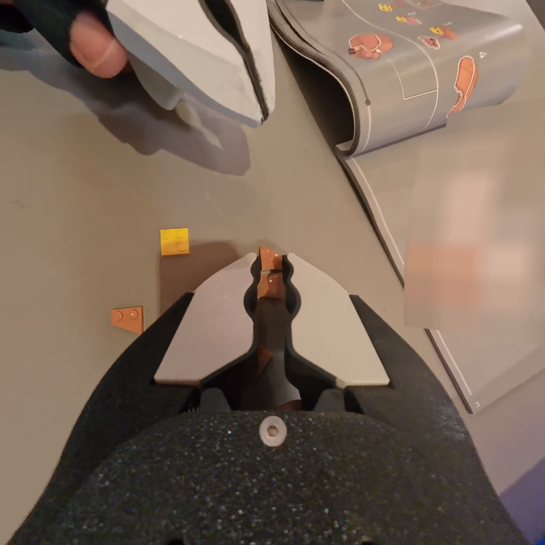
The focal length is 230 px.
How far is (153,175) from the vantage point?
149 mm

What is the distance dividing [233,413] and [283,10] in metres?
0.264

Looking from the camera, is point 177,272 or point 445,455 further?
point 177,272

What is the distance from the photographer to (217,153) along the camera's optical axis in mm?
157

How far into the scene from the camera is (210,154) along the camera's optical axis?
0.157m

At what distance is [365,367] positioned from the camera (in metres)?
0.068

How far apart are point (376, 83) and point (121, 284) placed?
190mm

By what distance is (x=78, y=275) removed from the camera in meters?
0.133

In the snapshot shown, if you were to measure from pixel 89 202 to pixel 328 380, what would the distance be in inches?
6.59

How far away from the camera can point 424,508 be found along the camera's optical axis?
0.040 m

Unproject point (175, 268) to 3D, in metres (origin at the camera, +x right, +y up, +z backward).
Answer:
(-0.060, 0.002, -0.141)

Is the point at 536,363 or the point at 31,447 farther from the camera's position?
the point at 536,363

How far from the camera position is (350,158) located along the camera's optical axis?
16.1 centimetres

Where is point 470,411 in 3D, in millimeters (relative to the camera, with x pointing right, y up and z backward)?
(123, -86, -144)

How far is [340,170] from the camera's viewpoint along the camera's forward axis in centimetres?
16.6

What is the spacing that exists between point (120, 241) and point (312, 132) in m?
0.151
